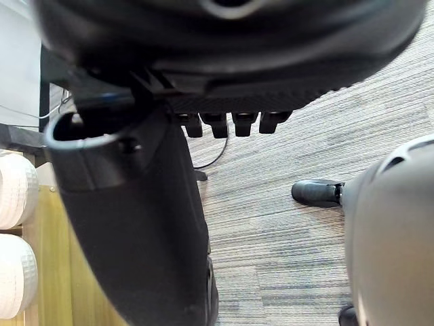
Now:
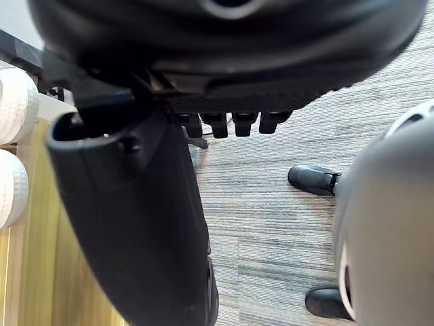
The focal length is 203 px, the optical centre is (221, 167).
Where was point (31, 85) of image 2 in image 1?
[29, 168]
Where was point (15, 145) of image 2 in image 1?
[21, 225]
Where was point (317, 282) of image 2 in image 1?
[347, 300]
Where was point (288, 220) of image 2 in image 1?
[302, 238]
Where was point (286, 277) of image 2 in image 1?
[314, 300]
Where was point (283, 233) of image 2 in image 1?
[300, 253]
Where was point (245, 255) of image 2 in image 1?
[267, 283]
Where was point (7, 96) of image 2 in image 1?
[7, 183]
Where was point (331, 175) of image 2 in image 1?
[335, 186]
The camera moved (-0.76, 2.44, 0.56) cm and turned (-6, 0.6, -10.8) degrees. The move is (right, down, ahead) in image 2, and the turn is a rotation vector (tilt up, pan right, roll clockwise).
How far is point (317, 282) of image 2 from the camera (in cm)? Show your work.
Match in image 1: (347, 300)
Lens distortion: small
Corrected for the turn = (347, 300) rotated by (6, -0.6, 10.8) degrees = (313, 290)
Disparity in y = 290 - 282 = 8 px, too small to triangulate
Depth by eye ~ 51.3 cm
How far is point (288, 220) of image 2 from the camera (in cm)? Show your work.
Match in image 1: (302, 238)
Lens distortion: small
Corrected for the turn = (302, 238) rotated by (6, -0.6, 10.8) degrees = (285, 228)
Disparity in y = 228 - 220 = 8 px, too small to triangulate
Depth by eye ~ 55.5 cm
